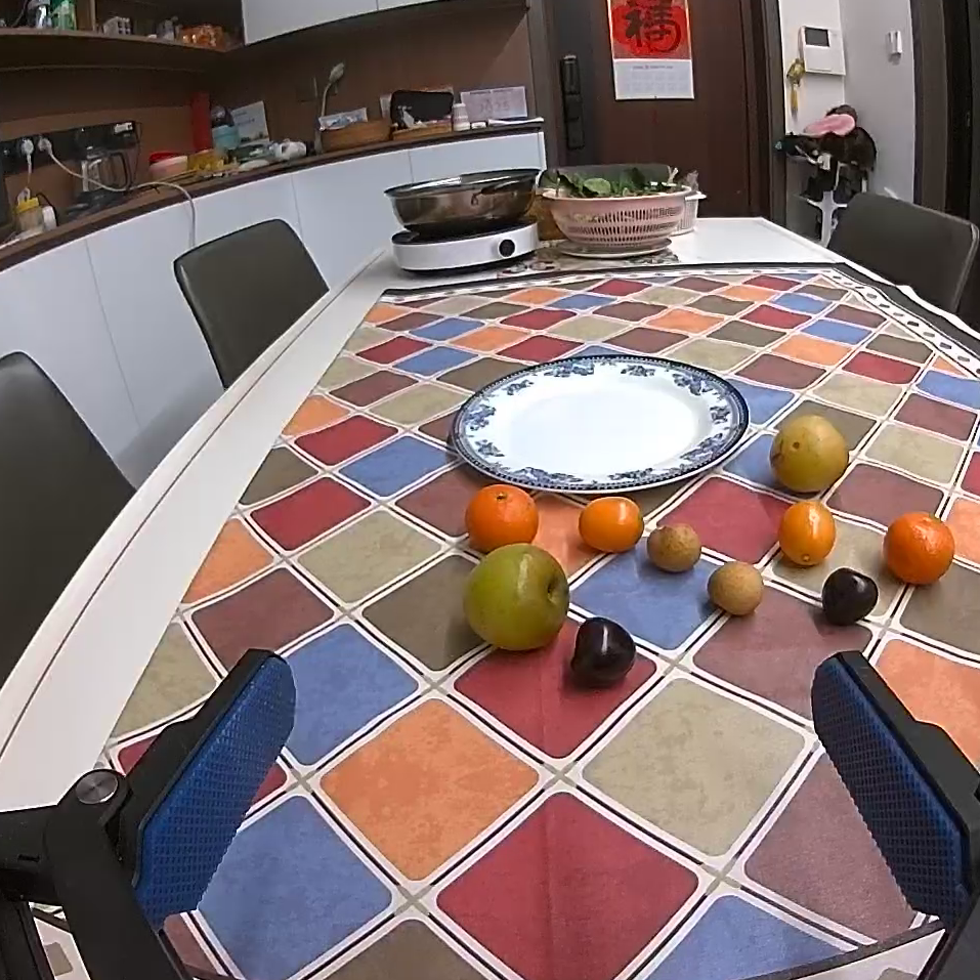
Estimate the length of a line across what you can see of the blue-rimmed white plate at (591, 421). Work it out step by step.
True span ~ 21.5 cm
Edges: (455, 424), (748, 424)
Span in the image = 748 - 455 = 293 px
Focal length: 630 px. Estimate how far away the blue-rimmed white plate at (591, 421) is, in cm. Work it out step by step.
Depth = focal length * true span / span in the image = 630 * 21.5 / 293 = 46.2 cm
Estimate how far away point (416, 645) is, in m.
0.295
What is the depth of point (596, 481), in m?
0.388
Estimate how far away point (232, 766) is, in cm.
8.1
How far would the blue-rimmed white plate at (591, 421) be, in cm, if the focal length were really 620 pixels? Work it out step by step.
Depth = focal length * true span / span in the image = 620 * 21.5 / 293 = 45.5 cm
